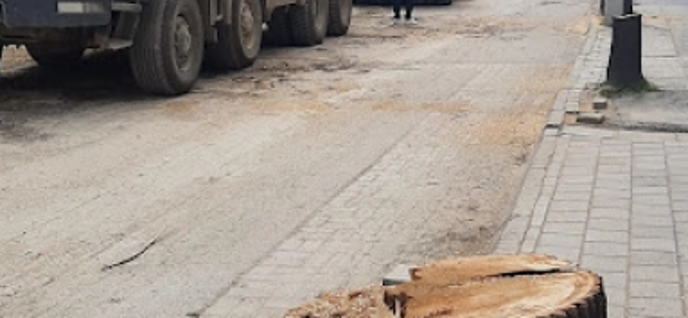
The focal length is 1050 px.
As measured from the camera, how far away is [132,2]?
31.7 ft

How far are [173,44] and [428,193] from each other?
4.34 m

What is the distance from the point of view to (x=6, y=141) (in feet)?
27.7

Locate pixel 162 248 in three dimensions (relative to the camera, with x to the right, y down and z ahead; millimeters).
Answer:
(-958, 477, 5681)

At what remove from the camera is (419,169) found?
7424mm

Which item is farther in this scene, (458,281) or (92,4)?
(92,4)

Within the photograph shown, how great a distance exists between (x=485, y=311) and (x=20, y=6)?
773 cm

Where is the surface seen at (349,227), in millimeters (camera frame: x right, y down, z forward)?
(34, 389, 6000)

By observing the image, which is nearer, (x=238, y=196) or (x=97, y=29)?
(x=238, y=196)

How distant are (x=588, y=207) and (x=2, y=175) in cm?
396

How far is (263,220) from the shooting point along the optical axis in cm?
620

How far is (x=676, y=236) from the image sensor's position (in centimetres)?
543

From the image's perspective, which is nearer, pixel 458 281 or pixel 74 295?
pixel 458 281

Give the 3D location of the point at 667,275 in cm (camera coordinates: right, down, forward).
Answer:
(151, 55, 479)

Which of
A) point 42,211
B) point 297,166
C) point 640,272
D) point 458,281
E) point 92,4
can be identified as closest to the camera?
point 458,281

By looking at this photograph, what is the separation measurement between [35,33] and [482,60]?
599 centimetres

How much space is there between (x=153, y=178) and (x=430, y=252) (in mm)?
2481

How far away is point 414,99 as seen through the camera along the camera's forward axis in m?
10.4

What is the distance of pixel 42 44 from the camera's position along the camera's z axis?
989 centimetres

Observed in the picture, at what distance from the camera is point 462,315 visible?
89.5 inches

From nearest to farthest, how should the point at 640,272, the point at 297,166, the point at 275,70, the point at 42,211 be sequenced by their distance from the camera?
1. the point at 640,272
2. the point at 42,211
3. the point at 297,166
4. the point at 275,70

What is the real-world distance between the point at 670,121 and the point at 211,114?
4085mm

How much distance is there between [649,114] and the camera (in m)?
8.62
